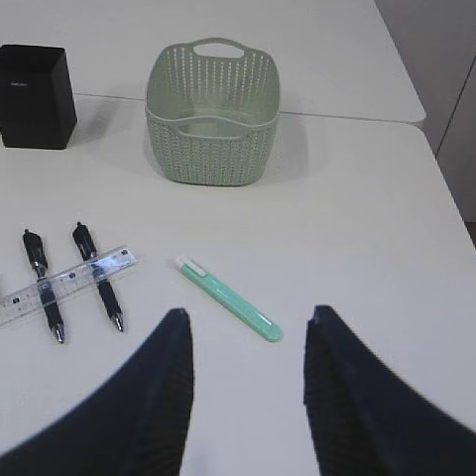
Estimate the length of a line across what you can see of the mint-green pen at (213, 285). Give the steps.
True size ~ 12.9 cm
Opposite edges: (177, 257), (280, 339)
Size in the image = sqrt((280 - 177)**2 + (339 - 257)**2) = 132 px
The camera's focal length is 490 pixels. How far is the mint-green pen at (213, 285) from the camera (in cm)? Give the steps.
Depth = focal length * true size / size in the image = 490 * 12.9 / 132 = 47.9 cm
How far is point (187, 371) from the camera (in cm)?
10.7
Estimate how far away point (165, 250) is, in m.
0.50
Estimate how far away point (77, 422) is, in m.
0.07
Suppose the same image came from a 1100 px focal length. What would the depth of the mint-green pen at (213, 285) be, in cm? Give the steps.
Depth = focal length * true size / size in the image = 1100 * 12.9 / 132 = 107.5 cm
